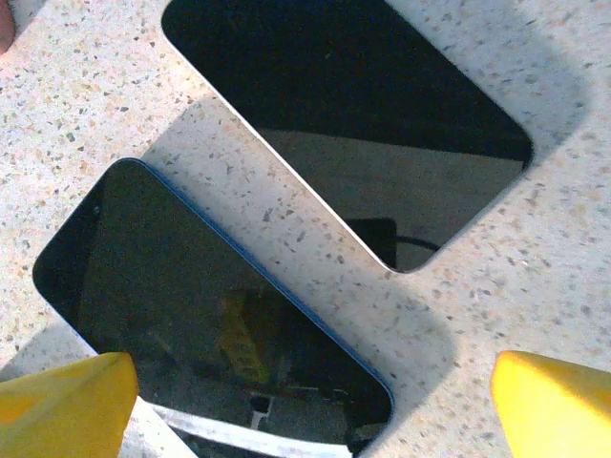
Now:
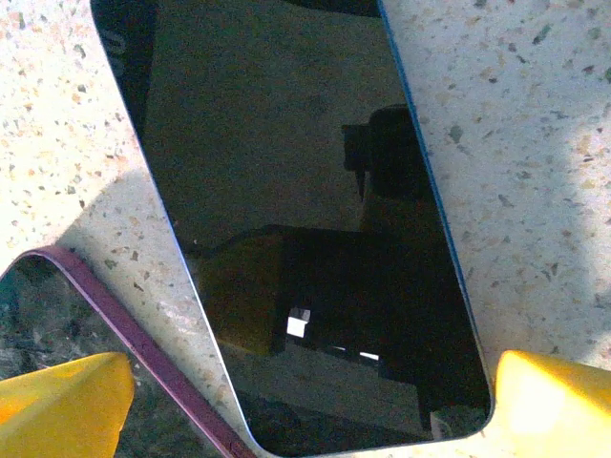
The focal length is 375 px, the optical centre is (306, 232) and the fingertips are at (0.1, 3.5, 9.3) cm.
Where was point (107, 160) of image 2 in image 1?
[38, 316]
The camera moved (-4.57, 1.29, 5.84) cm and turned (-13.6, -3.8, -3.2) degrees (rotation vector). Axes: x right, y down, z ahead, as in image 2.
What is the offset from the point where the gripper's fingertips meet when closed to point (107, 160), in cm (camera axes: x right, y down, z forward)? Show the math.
Same point in image 1: (38, 316)
Lens distortion: small
With the camera's turn undone = (38, 316) rotated by (13.6, 3.8, 3.2) degrees = (77, 211)
Shift in y = 211 - 160 = 51 px
Pixels from centre = 211 - 232 = -21 px
Depth = (focal length * move down - pixels from centre * move ahead) / shift = (375 * 1.29 - (-21) * 5.84) / 51 = (483.75 - (-122.64)) / 51 = 606.39 / 51 = 11.9 cm
Right of the camera = (x - centre x) * depth / focal length = (107 - 306) * 11.9 / 375 = -6.3 cm
Down from the camera = (y - centre y) * depth / focal length = (160 - 232) * 11.9 / 375 = -2.3 cm
From the fingertips = (right, down, depth) - fingertips = (-6.3, -2.3, 11.9) - (0.1, 3.5, 9.3) = (-6.4, -5.8, 2.6) cm
Is that point where the fingertips would close? no
